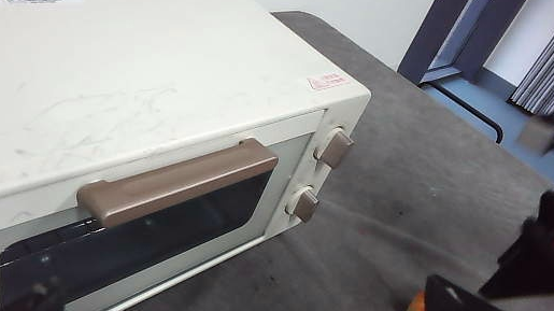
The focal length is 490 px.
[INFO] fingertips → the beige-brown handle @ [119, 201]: 16 centimeters
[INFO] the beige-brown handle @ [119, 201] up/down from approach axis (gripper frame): 4 centimeters down
